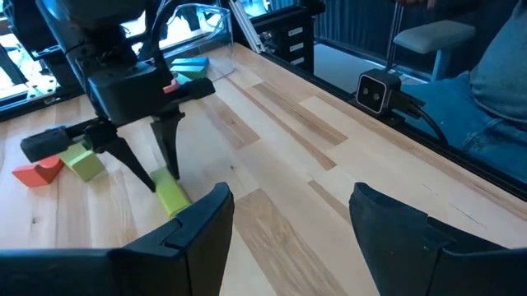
**If a wipe transition reveals the image starting from the left edge, is the gripper revealed before or after the green block at [83, 161]?**
after

**Which side of the image centre is crowded by the green block at [83, 161], left or right?**
left

